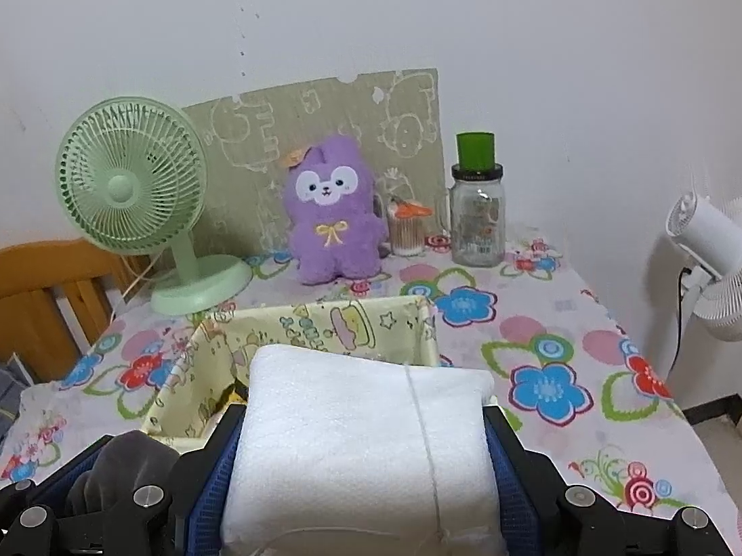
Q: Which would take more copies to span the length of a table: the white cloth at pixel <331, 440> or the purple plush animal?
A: the white cloth
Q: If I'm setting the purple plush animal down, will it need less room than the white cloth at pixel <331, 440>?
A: no
